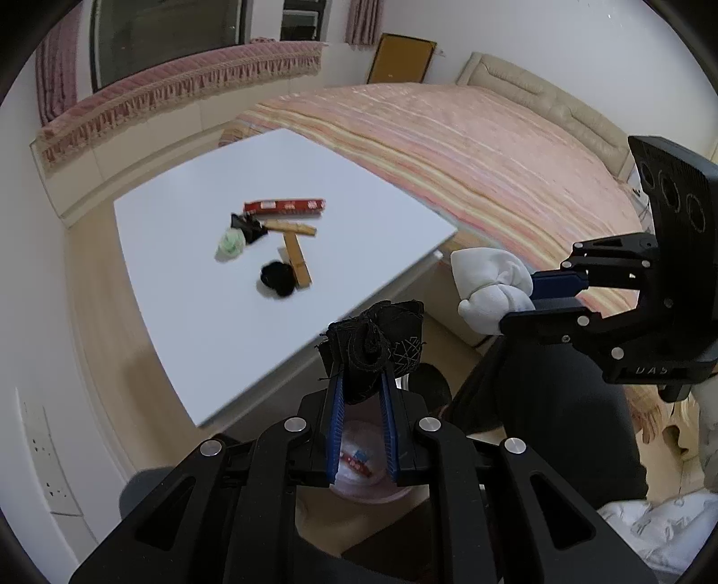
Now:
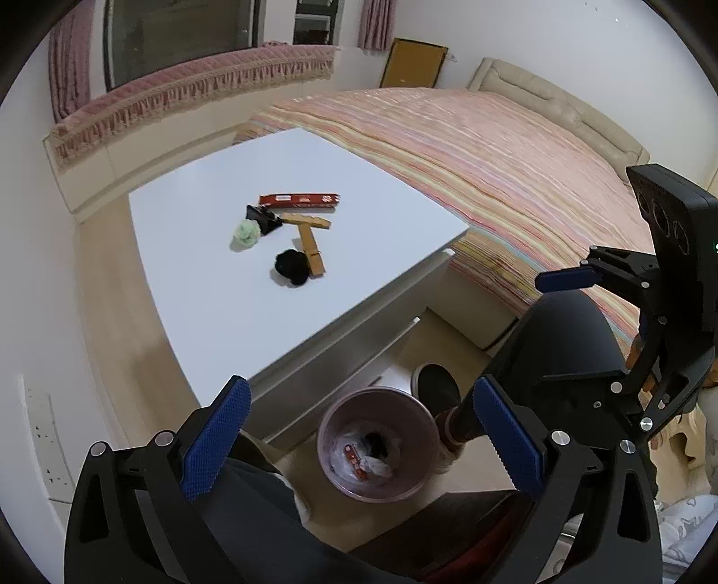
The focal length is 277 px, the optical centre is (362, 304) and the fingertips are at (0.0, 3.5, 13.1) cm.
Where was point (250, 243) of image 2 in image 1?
[235, 253]
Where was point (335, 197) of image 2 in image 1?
[321, 203]
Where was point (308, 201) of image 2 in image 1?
[293, 207]
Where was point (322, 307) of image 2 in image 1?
[309, 318]
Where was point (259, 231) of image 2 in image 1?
[244, 240]
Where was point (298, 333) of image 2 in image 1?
[286, 348]
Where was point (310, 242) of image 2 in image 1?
[296, 252]
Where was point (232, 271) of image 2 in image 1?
[217, 284]
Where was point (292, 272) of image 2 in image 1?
[278, 284]
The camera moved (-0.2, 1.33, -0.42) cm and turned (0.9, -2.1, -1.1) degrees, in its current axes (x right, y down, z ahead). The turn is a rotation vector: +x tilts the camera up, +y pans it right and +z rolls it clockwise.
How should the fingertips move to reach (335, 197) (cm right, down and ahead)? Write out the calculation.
Match in image 1: (321, 203)
Lens distortion: too large to triangulate
Depth ≈ 29.9 cm
Right of the camera ≈ -3.1 cm
Down from the camera ≈ -12.3 cm
From the fingertips = (right, down, depth) - fingertips = (-3.1, -12.3, 29.9) - (0.0, 3.5, 13.1) = (-3.1, -15.8, 16.8) cm
Would the fingertips close on that exact spot? no
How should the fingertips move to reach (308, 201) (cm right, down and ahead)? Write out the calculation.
Match in image 1: (293, 207)
Lens distortion: too large to triangulate
Depth ≈ 29.1 cm
Right of the camera ≈ -6.1 cm
Down from the camera ≈ -11.6 cm
From the fingertips = (right, down, depth) - fingertips = (-6.1, -11.6, 29.1) - (0.0, 3.5, 13.1) = (-6.1, -15.1, 16.0) cm
Would the fingertips close on that exact spot? no
